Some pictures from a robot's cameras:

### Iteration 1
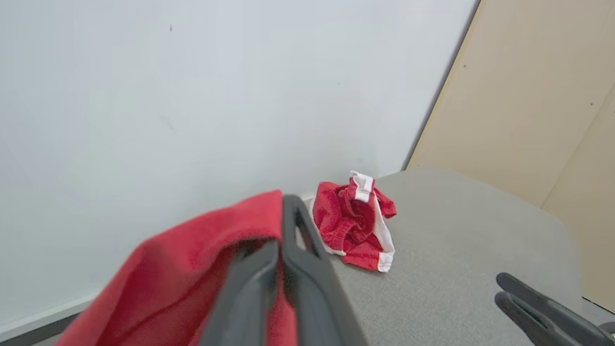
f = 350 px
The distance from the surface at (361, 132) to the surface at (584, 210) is 0.9 metres.
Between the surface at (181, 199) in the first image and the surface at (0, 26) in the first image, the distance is 0.4 metres.

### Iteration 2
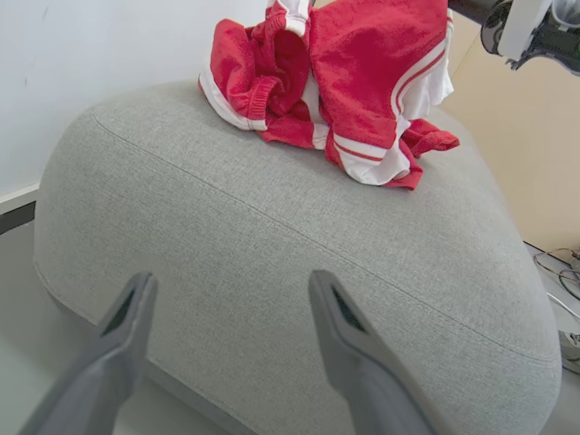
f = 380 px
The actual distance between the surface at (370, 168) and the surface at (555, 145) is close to 1.4 metres.
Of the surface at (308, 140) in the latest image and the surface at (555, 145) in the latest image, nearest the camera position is the surface at (308, 140) in the latest image.
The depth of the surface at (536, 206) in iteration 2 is 1.6 metres.
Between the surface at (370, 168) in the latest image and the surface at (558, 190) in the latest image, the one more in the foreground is the surface at (370, 168) in the latest image.
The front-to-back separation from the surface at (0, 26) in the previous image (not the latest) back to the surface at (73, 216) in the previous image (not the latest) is 0.2 metres.
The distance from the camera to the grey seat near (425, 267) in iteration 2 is 0.3 metres.
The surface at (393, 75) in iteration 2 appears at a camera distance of 0.4 metres.
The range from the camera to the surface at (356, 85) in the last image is 0.4 metres.
